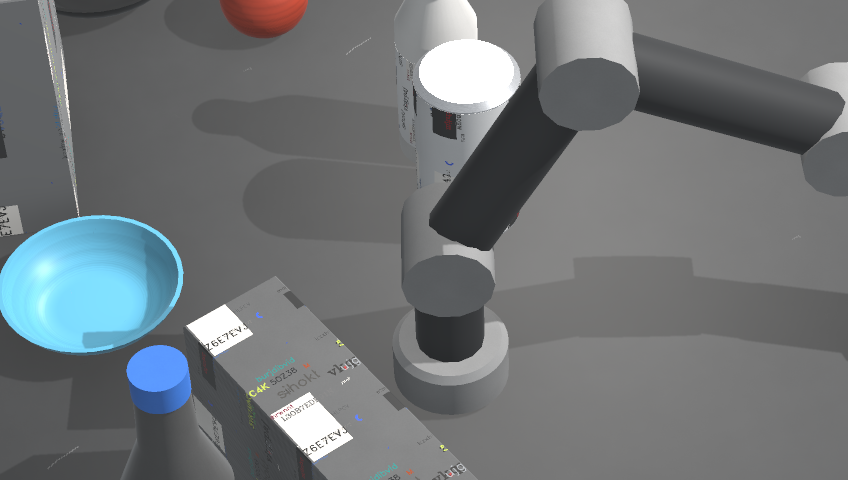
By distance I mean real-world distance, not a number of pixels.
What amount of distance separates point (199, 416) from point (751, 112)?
35.2 centimetres

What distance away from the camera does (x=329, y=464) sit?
1.27m

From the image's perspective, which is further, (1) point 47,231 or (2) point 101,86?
(2) point 101,86

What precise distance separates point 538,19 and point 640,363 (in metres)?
0.28

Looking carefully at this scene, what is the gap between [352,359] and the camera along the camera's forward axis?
1.32 metres

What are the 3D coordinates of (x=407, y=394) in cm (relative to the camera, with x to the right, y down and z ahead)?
(-1.0, 9.3, 147.9)

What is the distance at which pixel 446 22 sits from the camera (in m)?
1.54

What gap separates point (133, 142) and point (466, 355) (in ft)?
1.04

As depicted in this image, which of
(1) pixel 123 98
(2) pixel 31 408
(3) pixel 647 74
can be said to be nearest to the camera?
(3) pixel 647 74

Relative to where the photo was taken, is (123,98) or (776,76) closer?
(776,76)

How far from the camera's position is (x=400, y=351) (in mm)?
1469

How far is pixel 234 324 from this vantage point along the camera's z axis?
133.9 centimetres

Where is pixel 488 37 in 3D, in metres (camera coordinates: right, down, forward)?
(0.045, -0.140, 1.710)

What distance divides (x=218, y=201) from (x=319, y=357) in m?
0.31

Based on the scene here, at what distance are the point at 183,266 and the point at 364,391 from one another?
0.30 metres

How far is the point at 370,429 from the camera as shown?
128.6 cm

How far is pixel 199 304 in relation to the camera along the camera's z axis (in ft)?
5.07

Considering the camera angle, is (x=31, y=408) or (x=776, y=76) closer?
(x=776, y=76)

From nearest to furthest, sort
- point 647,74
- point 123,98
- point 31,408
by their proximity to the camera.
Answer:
point 647,74, point 31,408, point 123,98

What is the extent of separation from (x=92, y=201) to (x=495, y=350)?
1.018 feet

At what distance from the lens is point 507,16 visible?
5.658 ft

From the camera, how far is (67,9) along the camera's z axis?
1699 millimetres

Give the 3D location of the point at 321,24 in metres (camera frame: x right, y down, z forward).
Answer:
(-0.072, -0.151, 1.725)
